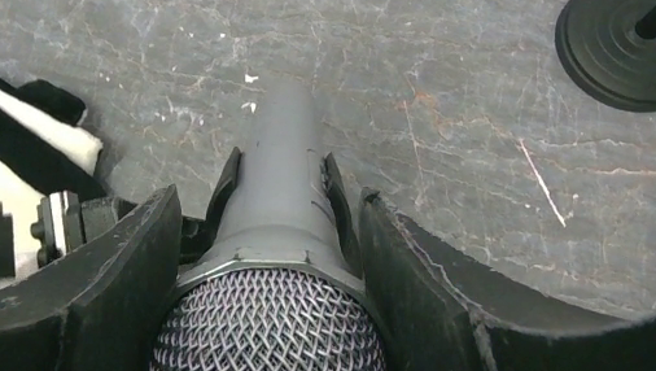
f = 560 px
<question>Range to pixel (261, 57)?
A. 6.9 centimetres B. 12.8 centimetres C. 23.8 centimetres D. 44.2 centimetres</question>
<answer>D</answer>
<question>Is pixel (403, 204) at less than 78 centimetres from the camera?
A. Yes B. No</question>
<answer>A</answer>
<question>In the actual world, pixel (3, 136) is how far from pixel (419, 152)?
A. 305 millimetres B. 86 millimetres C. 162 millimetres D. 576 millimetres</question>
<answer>A</answer>
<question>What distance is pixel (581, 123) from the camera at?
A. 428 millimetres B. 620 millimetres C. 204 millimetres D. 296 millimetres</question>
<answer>A</answer>
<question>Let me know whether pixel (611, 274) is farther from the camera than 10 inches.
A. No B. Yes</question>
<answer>B</answer>
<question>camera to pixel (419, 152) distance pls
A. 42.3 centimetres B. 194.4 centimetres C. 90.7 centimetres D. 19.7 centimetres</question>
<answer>A</answer>
